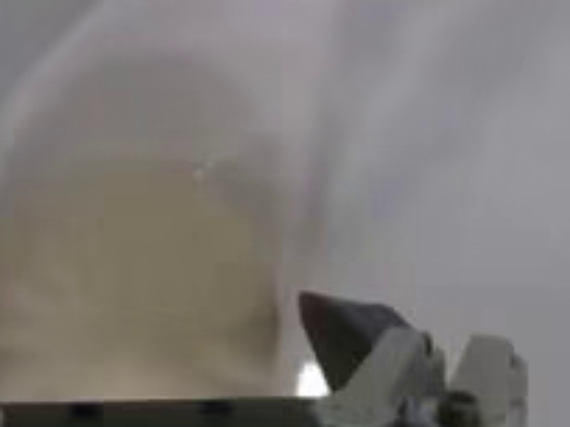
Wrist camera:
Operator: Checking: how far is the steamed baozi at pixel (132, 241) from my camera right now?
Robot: Looks like 23 cm.
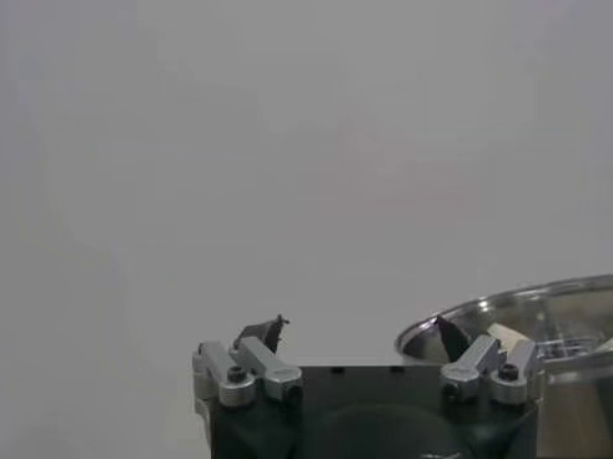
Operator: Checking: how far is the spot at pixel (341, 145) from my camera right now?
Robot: Looks like 70 cm.
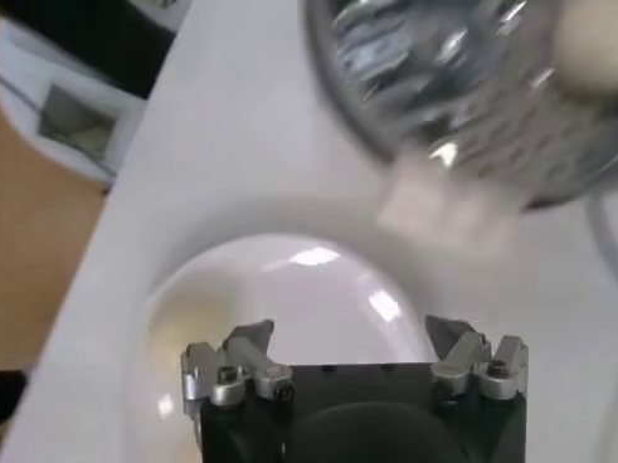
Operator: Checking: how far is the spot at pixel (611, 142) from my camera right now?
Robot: Looks like 28 cm.
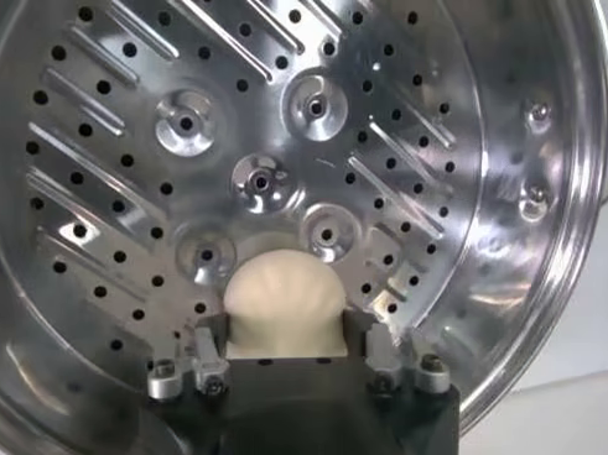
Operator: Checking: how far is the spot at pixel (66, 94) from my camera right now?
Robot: Looks like 19 cm.
